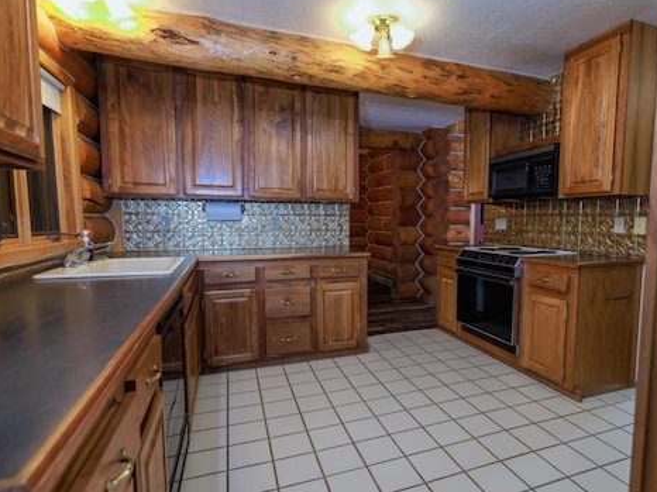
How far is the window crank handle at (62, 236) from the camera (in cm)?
223.5
